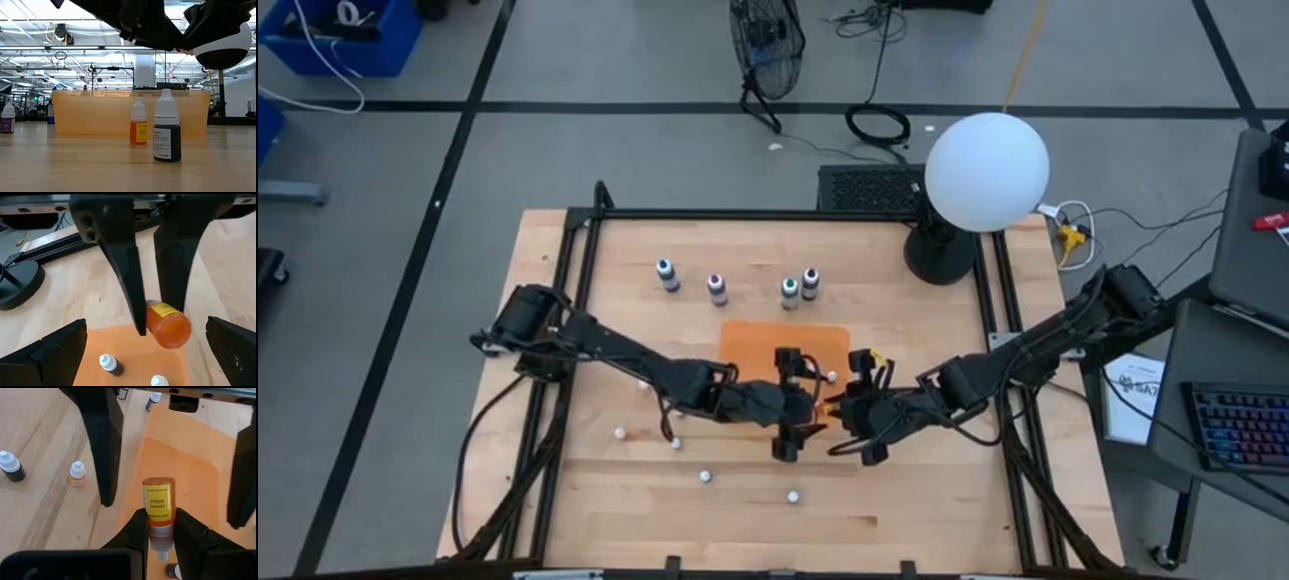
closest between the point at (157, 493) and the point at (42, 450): the point at (157, 493)
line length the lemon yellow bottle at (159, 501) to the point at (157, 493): 4 mm
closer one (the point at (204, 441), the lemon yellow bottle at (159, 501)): the lemon yellow bottle at (159, 501)
